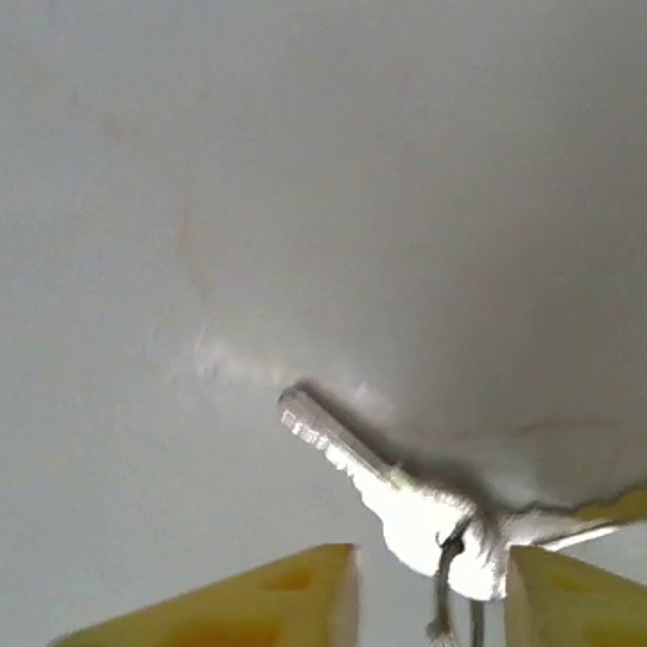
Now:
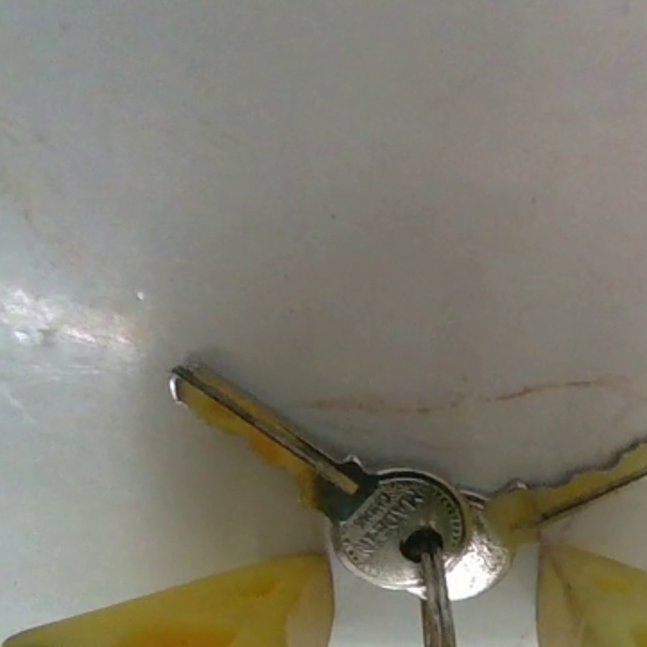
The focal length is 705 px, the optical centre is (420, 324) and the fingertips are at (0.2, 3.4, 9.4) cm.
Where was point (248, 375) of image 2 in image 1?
[337, 404]
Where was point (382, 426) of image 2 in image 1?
[429, 446]
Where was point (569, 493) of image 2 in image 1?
[577, 521]
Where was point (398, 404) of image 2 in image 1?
[448, 429]
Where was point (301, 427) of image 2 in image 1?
[371, 444]
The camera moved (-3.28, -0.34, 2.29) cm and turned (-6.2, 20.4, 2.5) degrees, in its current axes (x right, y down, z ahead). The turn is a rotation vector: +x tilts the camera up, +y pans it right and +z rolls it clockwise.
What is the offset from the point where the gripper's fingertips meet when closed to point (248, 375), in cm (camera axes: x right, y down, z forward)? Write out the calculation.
Same point in image 1: (337, 404)
Lens distortion: small
With the camera's turn undone = (337, 404) rotated by (6.2, -20.4, -2.5) degrees = (63, 341)
Shift in x = 63 - 248 = -185 px
Pixels from centre = 63 - 420 = -357 px
Depth = (focal length * move right - pixels from centre * move ahead) / shift = (705 * (-3.28) - (-357) * 2.29) / (-185) = (-2312.4 - (-817.53)) / (-185) = -1494.87 / (-185) = 8.1 cm
Right of the camera = (x - centre x) * depth / focal length = (248 - 420) * 8.1 / 705 = -2.0 cm
Down from the camera = (y - centre y) * depth / focal length = (375 - 324) * 8.1 / 705 = 0.6 cm
From the fingertips = (right, down, depth) - fingertips = (-2.0, 0.6, 8.1) - (0.2, 3.4, 9.4) = (-2.2, -2.8, -1.3) cm
Between the fingers? no
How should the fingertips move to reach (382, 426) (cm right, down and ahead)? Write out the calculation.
Same point in image 1: (429, 446)
Lens distortion: small
With the camera's turn undone = (429, 446) rotated by (6.2, -20.4, -2.5) degrees = (174, 378)
Shift in x = 174 - 382 = -208 px
Pixels from centre = 174 - 420 = -246 px
Depth = (focal length * move right - pixels from centre * move ahead) / shift = (705 * (-3.28) - (-246) * 2.29) / (-208) = (-2312.4 - (-563.34)) / (-208) = -1749.06 / (-208) = 8.4 cm
Right of the camera = (x - centre x) * depth / focal length = (382 - 420) * 8.4 / 705 = -0.5 cm
Down from the camera = (y - centre y) * depth / focal length = (426 - 324) * 8.4 / 705 = 1.2 cm
From the fingertips = (right, down, depth) - fingertips = (-0.5, 1.2, 8.4) - (0.2, 3.4, 9.4) = (-0.7, -2.2, -1.0) cm
Between the fingers? no
